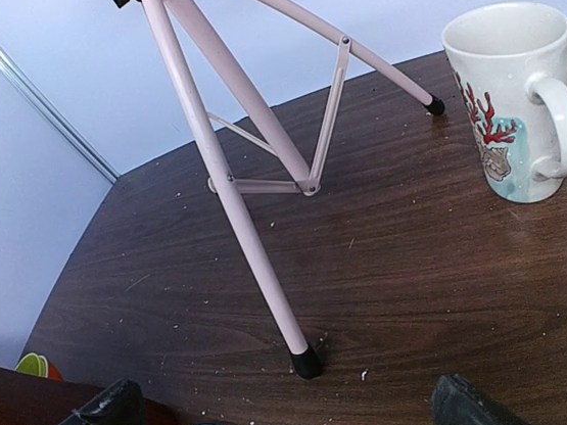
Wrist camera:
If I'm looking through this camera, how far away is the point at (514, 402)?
6.2 in
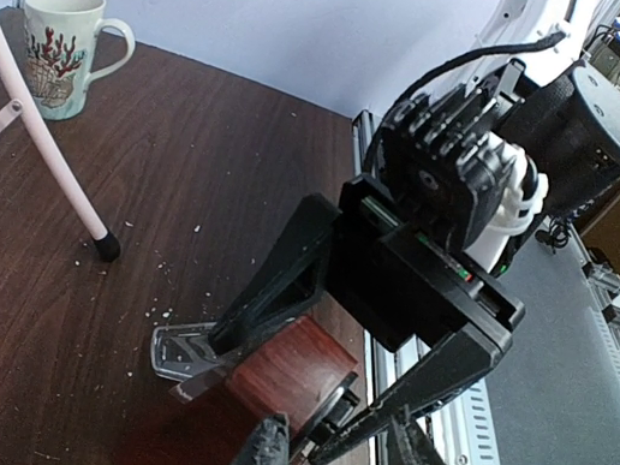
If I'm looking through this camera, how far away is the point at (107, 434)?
9.1 in
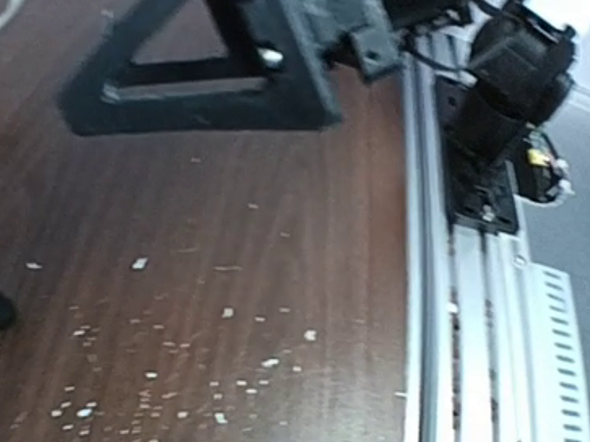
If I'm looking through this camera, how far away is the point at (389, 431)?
12.2 in
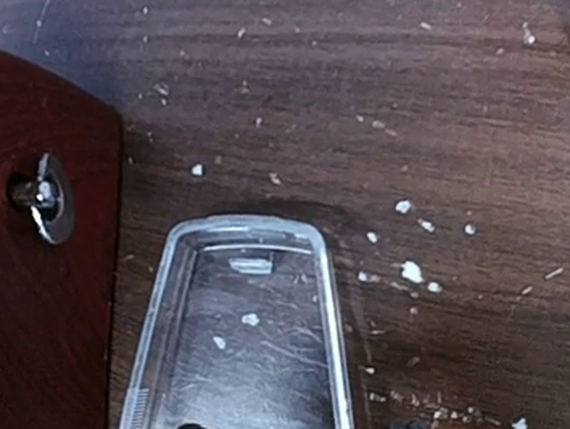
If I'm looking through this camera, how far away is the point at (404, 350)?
4.8 in
